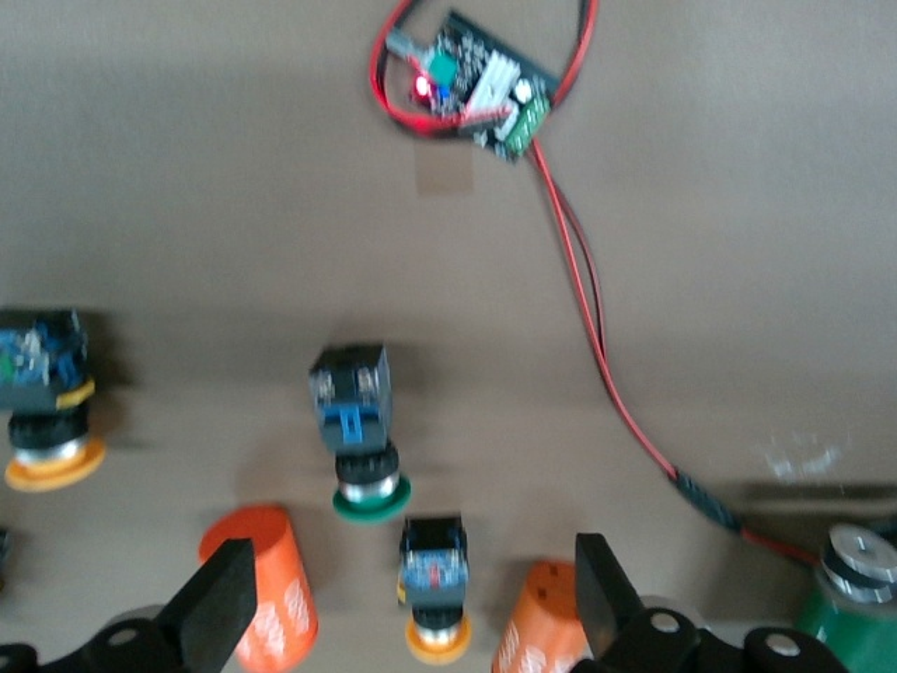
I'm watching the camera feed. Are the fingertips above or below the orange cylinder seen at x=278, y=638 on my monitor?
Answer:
Above
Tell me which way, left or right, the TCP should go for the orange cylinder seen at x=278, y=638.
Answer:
Left
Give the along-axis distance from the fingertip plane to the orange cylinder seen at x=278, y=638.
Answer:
11.3 cm
